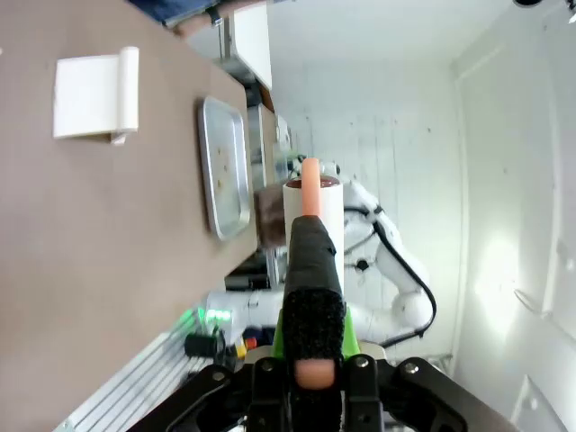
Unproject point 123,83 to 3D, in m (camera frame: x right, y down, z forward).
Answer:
(-0.198, -0.166, 0.336)

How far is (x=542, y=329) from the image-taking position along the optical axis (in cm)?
179.2

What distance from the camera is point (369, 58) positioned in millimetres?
3322

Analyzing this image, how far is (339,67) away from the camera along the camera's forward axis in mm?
3468

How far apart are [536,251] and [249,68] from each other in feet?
7.532

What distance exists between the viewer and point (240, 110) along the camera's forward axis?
1.066m

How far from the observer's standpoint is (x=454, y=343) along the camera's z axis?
11.771 ft

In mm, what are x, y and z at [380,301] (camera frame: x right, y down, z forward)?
(1118, 971, 3784)

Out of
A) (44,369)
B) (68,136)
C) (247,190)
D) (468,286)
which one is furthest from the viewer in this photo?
(468,286)

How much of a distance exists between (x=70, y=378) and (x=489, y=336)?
11.192 ft

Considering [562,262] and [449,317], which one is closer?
[562,262]

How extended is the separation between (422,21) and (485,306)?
283.1 centimetres

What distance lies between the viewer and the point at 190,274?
67.3 cm

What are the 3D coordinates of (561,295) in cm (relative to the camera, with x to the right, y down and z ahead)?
(183.5, 50.2, 160.5)

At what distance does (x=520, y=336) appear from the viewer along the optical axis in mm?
2095

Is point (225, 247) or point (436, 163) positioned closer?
point (225, 247)

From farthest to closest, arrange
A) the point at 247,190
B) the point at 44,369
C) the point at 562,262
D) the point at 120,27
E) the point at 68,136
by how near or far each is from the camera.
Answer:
the point at 562,262, the point at 247,190, the point at 120,27, the point at 68,136, the point at 44,369

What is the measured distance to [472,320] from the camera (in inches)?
123.05

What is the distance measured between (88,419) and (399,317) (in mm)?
864

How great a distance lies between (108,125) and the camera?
0.345 m

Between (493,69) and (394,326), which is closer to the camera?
(394,326)

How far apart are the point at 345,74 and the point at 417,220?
6.118 ft

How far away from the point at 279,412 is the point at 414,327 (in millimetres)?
950
